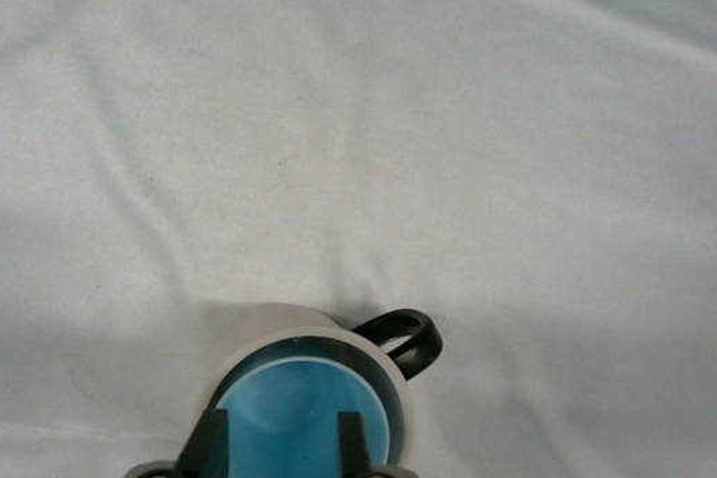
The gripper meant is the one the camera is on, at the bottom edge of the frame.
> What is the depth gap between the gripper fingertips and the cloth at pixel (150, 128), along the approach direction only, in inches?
5.0
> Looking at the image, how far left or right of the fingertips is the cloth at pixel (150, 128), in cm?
7.7 left
